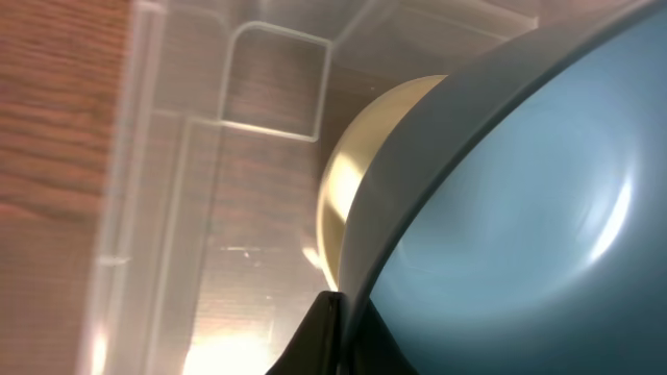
(1) How far from the camera would you say the point at 523,279 is?
Solution: 16 cm
(2) How far off is the point at 590,321 from the point at 21,176?
Solution: 32 cm
(3) Work out how far the point at 578,123 is from the point at 574,316.
Solution: 9 cm
